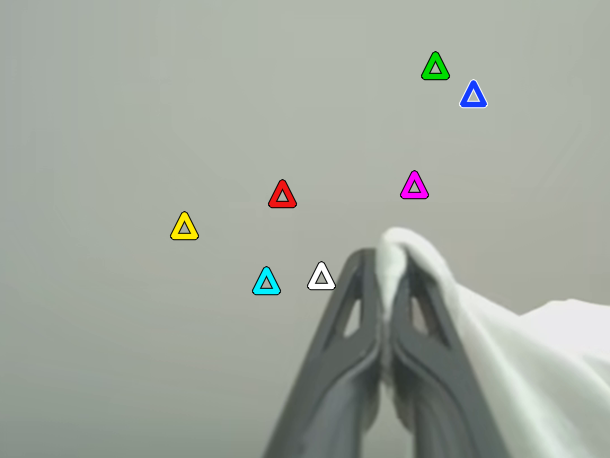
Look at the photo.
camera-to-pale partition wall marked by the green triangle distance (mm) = 591
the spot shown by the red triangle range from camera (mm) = 632
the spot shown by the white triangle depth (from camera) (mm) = 665
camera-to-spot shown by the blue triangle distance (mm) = 602
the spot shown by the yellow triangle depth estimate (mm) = 640
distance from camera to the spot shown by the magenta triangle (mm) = 634
